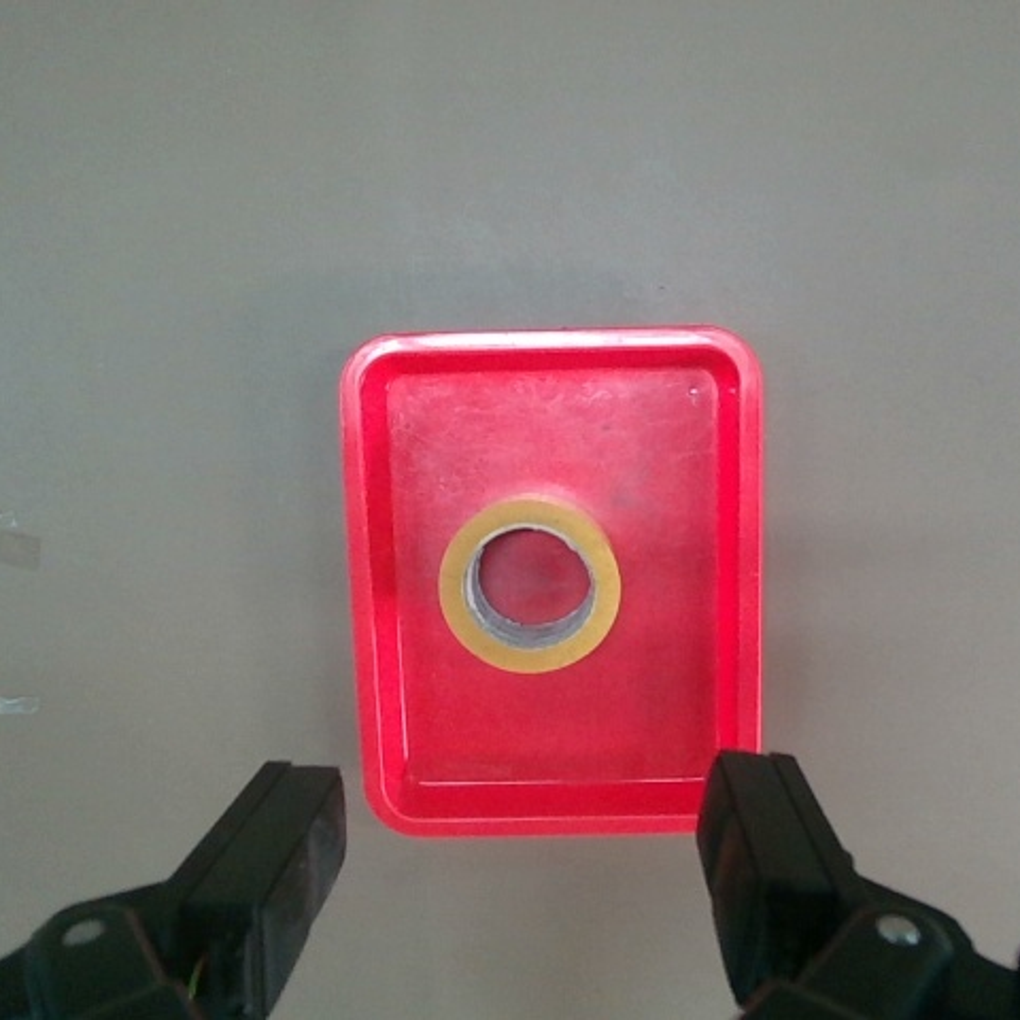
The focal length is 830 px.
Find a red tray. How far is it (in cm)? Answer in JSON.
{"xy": [555, 487], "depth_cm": 55.6}
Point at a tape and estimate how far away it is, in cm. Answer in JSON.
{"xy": [502, 642], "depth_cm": 52.3}
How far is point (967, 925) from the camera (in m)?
0.593
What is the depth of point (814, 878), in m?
0.170
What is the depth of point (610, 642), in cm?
56.9
